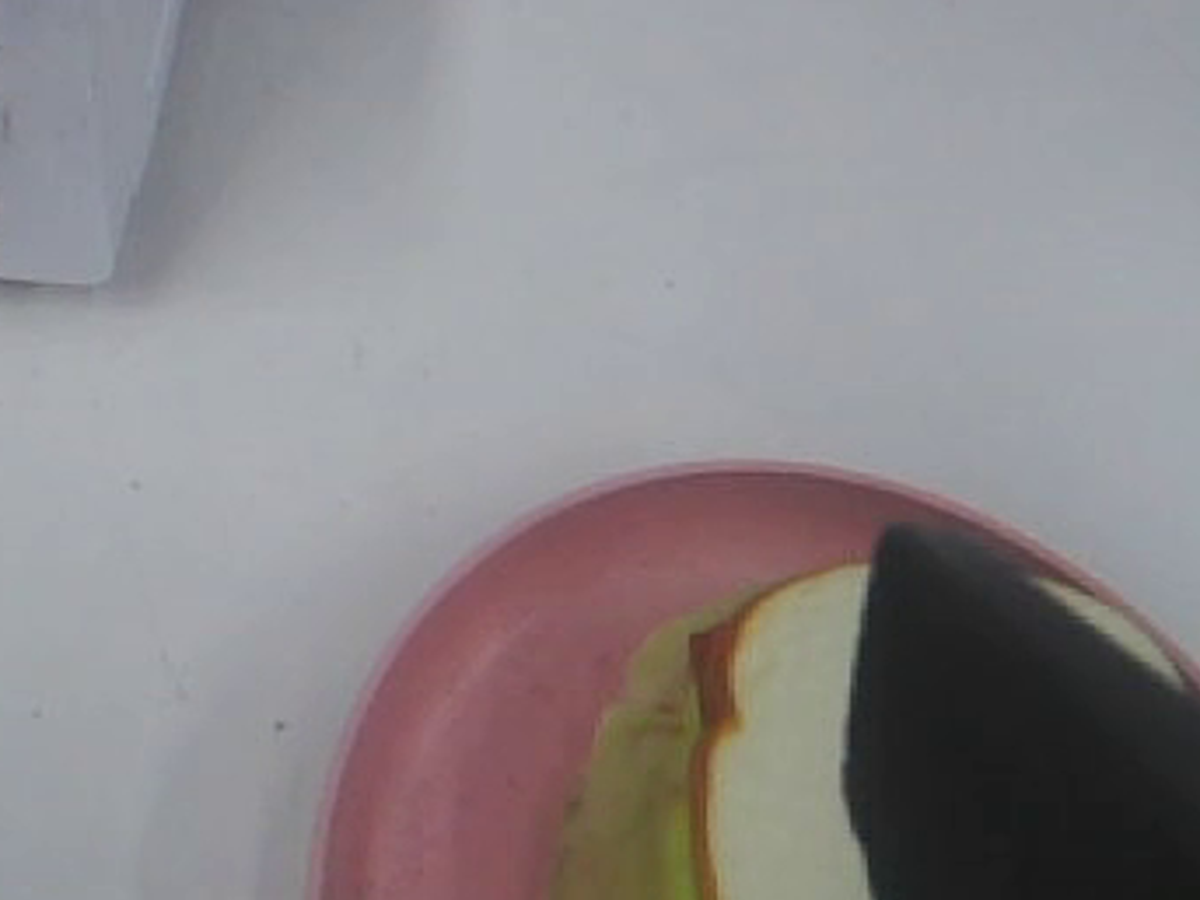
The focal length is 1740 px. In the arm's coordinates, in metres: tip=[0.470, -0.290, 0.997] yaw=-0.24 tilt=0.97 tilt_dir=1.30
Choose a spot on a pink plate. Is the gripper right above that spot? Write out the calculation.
Pink plate: at (439, 761)
Where the gripper would land: below the image
Offset right in the image ≈ 0.032 m
Offset up in the image ≈ 0.074 m
Image right, in the arm's axes = (cos(yaw), sin(yaw)) = (cos(-0.24), sin(-0.24)) = (0.971, -0.238)
Image up, in the arm's axes = (-sin(yaw), cos(yaw)) = (0.238, 0.971)
Move = offset right × image right + offset up × image up = 0.032 × (0.971, -0.238) + 0.074 × (0.238, 0.971) = (0.049, 0.064) m
New position = tip + move = (0.470, -0.290) + (0.049, 0.064) = (0.519, -0.226) m
Length of the move = √(0.049² + 0.064²) = 0.081 m
Lined up (within 0.02 m)? 0.081 ≥ 0.02, so no
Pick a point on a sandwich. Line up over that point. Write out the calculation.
Sandwich: at (753, 800)
Where the gripper would land: below the image
Offset right in the image ≈ 0.087 m
Offset up in the image ≈ 0.051 m
Image right, in the arm's axes = (cos(yaw), sin(yaw)) = (cos(-0.24), sin(-0.24)) = (0.971, -0.238)
Image up, in the arm's axes = (-sin(yaw), cos(yaw)) = (0.238, 0.971)
Move = offset right × image right + offset up × image up = 0.087 × (0.971, -0.238) + 0.051 × (0.238, 0.971) = (0.097, 0.029) m
New position = tip + move = (0.470, -0.290) + (0.097, 0.029) = (0.567, -0.261) m
Length of the move = √(0.097² + 0.029²) = 0.101 m
Lined up to begin with (within 0.02 m)? 0.101 ≥ 0.02, so no
